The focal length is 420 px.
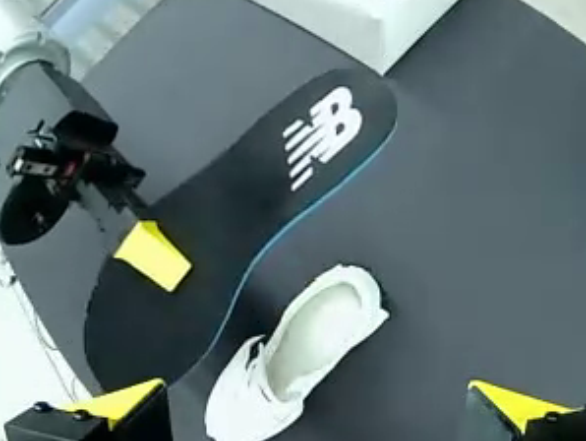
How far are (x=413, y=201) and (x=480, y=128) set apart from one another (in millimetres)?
153

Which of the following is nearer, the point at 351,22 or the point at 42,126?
the point at 42,126

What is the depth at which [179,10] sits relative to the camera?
71.3cm

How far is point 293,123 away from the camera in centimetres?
22.6

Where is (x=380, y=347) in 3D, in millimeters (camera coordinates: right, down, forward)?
(111, 162, 502)

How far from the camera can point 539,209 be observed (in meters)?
0.500

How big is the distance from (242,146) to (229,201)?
0.032 metres

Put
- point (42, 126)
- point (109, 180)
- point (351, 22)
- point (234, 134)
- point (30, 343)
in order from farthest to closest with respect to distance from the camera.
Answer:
1. point (30, 343)
2. point (234, 134)
3. point (351, 22)
4. point (109, 180)
5. point (42, 126)

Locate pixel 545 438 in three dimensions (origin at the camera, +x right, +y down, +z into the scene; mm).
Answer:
(49, 42, 61)

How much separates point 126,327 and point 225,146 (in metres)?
0.417

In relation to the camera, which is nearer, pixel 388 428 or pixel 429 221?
pixel 388 428

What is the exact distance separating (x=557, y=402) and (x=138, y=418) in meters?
0.559

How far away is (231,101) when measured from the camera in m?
0.633

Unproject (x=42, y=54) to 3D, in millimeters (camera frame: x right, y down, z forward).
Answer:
(-182, -121, 241)

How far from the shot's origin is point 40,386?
1.435 metres

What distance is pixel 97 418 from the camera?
7.2 cm

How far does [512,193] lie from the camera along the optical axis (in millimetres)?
513

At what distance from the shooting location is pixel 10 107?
22.0 cm

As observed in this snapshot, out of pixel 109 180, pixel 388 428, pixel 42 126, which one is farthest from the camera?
pixel 388 428

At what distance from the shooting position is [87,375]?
1.887 feet

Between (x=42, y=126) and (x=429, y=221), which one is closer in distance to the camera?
(x=42, y=126)

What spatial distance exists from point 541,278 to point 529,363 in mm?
115

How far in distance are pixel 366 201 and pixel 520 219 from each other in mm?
216
